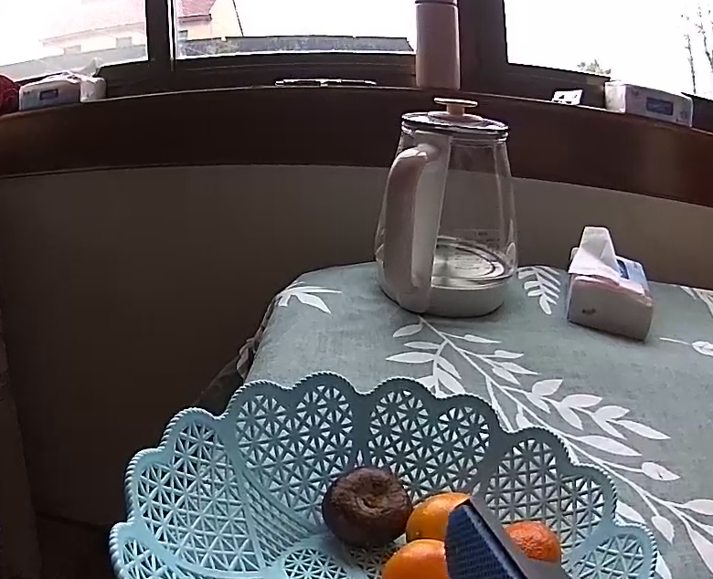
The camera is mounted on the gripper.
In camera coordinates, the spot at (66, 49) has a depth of 87cm.
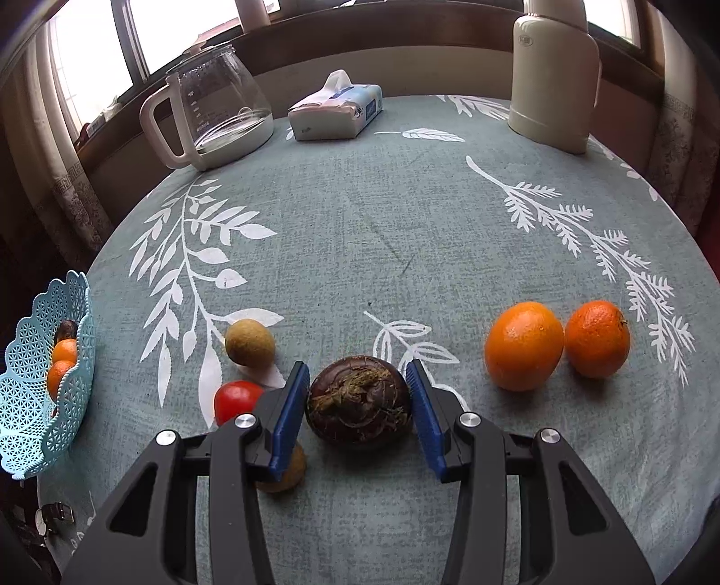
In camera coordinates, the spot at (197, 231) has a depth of 23cm.
